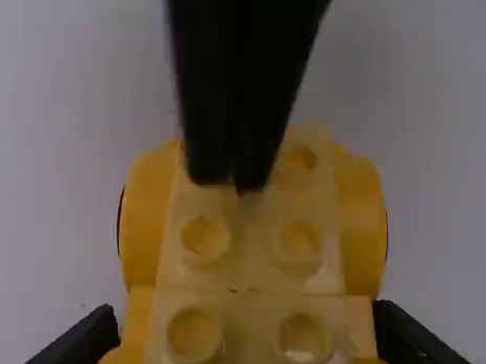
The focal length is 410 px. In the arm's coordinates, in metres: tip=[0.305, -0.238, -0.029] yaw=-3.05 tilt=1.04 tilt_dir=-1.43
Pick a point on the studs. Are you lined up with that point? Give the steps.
Studs: pixel (302, 243)
Spot straight below the gripper: (245, 325)
Gap right in the picture ≈ 0.012 m
Gap up in the picture ≈ 0.004 m
Picture right, in the arm's axes = (cos(yaw), sin(yaw)) = (cos(-3.05), sin(-3.05)) = (-0.996, -0.091)
Picture up, in the arm's axes = (-sin(yaw), cos(yaw)) = (0.091, -0.996)
Move = gap right × picture right + gap up × picture up = 0.012 × (-0.996, -0.091) + 0.004 × (0.091, -0.996) = (-0.012, -0.005) m
Goal = tip + move = (0.305, -0.238) + (-0.012, -0.005) = (0.293, -0.243) m
Distance to move = √((-0.012)² + (-0.005)²) = 0.013 m
Lined up (within 0.02 m)? 0.013 < 0.02, so yes
